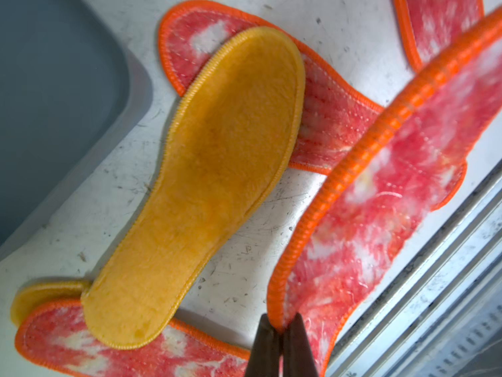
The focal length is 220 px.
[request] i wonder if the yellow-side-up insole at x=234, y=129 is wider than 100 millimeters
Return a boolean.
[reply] false
